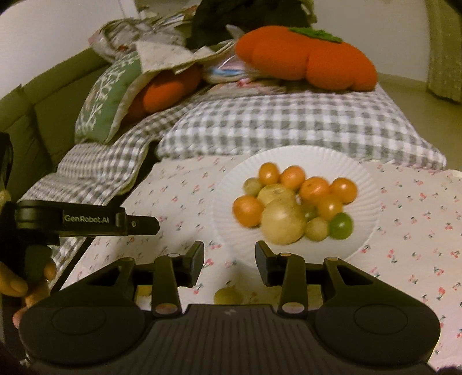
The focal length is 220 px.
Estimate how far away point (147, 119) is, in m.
0.52
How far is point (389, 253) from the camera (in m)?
0.20
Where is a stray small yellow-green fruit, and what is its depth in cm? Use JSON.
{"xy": [227, 295], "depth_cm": 20.2}
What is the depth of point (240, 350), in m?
0.04
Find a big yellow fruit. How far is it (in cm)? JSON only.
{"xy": [283, 222], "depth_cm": 20.9}
